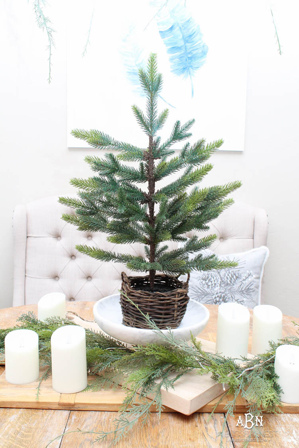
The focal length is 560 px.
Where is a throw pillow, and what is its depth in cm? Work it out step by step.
Pixel: (230, 279)
Endpoints: (189, 293), (263, 267)
Size in the image = √((263 - 189)² + (293 - 267)²) = 78 px
True size ≈ 33.2 cm
Distance = focal length × true size / size in the image = 560 × 33.2 / 78 = 238.4 cm
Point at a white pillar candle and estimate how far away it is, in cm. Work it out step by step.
Pixel: (68, 359)
Endpoints: (68, 325), (69, 392)
Size in the image = √((69 - 68)² + (392 - 325)²) = 67 px
True size ≈ 15.2 cm
Distance = focal length × true size / size in the image = 560 × 15.2 / 67 = 127.0 cm
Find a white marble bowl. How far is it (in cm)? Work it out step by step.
Pixel: (141, 335)
Endpoints: (95, 319), (205, 325)
Size in the image = √((205 - 95)² + (325 - 319)²) = 110 px
True size ≈ 26.2 cm
Distance = focal length × true size / size in the image = 560 × 26.2 / 110 = 133.4 cm
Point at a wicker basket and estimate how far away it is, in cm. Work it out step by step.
Pixel: (154, 302)
Endpoints: (120, 301), (188, 301)
Size in the image = 188 - 120 = 68 px
True size ≈ 16.0 cm
Distance = focal length × true size / size in the image = 560 × 16.0 / 68 = 131.8 cm
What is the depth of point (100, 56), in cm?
269.3
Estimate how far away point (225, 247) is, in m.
2.646
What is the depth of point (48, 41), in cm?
269.6
